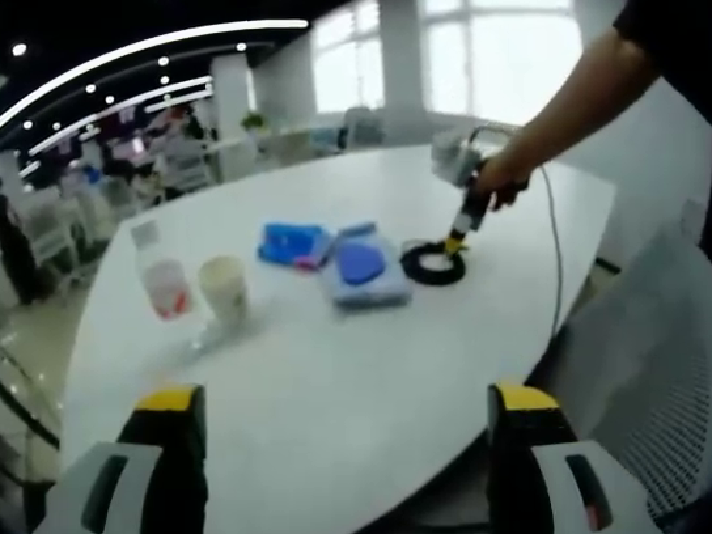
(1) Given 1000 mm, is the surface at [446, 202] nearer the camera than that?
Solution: Yep
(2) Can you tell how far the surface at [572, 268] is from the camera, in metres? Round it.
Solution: Roughly 0.42 m
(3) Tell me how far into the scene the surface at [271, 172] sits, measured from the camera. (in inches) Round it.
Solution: Roughly 45 in
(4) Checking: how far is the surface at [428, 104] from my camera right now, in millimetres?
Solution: Roughly 2633 mm
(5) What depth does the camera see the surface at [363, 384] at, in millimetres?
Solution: Roughly 269 mm
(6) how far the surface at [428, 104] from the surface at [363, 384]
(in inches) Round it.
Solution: Roughly 124 in
